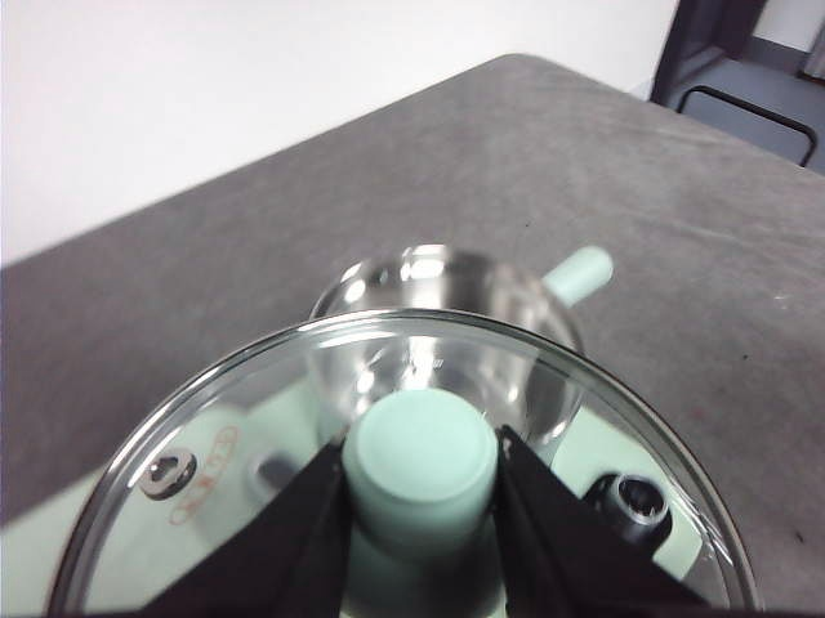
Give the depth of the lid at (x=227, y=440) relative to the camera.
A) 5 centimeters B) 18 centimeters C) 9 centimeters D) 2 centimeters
B)
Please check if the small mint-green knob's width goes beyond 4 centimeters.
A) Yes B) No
B)
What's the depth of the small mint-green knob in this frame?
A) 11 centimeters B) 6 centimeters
A)
